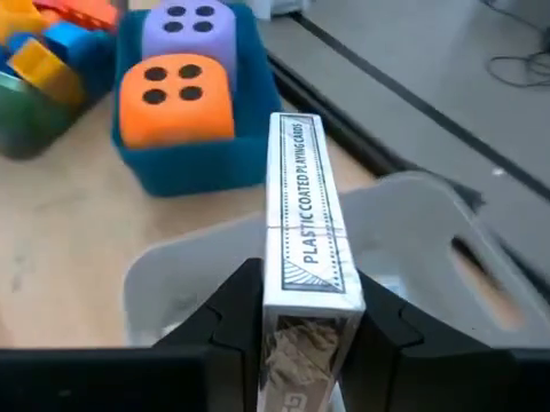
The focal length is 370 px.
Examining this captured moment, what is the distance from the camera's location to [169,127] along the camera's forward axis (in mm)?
251

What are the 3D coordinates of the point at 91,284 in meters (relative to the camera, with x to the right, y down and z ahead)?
(-0.134, 0.057, 0.262)

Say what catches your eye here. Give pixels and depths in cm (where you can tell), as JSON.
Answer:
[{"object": "card pack", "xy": [304, 223], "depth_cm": 8.9}, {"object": "clear tub", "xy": [435, 247]}]

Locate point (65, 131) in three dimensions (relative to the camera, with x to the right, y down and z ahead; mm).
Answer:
(-199, -72, 343)

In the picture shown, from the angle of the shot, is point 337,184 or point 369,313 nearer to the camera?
point 369,313

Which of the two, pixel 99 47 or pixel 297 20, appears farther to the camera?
pixel 297 20

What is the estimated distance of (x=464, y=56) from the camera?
191.5 centimetres

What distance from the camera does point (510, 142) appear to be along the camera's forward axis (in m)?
1.558

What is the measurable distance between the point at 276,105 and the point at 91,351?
26.4 cm

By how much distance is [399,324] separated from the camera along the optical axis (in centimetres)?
6.7

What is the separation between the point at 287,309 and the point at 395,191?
18.0cm

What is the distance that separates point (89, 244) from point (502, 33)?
2.421 m

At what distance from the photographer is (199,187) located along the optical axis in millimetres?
304

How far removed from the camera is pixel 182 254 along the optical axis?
0.206 metres

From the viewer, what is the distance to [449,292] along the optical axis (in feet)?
0.791

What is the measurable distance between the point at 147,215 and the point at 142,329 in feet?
0.402

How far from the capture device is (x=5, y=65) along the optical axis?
32.0 cm

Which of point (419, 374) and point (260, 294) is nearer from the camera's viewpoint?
point (419, 374)
